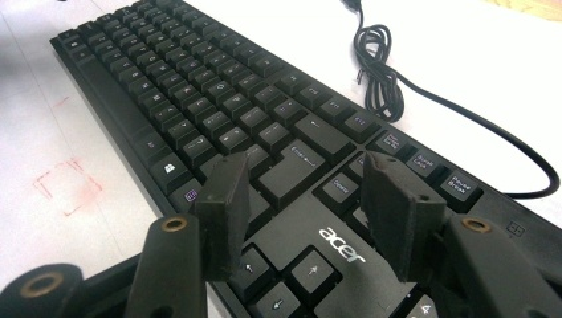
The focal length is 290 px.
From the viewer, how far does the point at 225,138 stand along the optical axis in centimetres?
16.6

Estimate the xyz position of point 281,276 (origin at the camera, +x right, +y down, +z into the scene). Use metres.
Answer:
(0.000, 0.051, 0.123)

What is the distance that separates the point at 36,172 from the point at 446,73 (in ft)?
0.994

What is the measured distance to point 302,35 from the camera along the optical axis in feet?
0.894

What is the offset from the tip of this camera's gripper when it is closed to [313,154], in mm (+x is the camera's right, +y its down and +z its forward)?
(9, -9, 42)

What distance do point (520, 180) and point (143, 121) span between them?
0.228 metres

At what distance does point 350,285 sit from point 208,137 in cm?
11.2

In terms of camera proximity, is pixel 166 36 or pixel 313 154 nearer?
pixel 313 154

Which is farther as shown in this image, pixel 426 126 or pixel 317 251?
pixel 426 126

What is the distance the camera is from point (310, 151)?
6.12 inches

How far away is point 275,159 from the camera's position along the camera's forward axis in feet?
0.523

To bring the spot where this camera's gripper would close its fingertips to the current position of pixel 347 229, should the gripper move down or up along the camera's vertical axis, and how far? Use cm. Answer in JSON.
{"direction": "down", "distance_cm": 2.6}

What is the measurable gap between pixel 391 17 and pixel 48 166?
1.041 feet

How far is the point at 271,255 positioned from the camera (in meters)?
0.127

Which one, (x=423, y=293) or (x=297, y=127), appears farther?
(x=297, y=127)

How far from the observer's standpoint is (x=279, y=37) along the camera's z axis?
0.272 metres

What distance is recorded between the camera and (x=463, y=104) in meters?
0.204

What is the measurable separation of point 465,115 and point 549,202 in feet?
0.241

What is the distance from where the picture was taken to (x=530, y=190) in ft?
0.518

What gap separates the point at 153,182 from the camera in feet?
0.518

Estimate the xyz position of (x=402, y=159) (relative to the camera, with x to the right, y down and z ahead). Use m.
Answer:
(0.064, 0.001, 0.152)

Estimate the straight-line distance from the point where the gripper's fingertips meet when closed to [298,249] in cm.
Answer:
3.7

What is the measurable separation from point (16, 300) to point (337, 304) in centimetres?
9.9

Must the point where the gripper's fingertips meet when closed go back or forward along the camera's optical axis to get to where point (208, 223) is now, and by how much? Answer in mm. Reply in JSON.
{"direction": "back", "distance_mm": 39}

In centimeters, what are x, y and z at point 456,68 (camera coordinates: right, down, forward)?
(14.2, -7.3, 23.1)

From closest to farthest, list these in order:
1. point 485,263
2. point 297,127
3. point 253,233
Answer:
point 485,263, point 253,233, point 297,127

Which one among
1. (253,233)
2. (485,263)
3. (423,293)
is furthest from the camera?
(253,233)
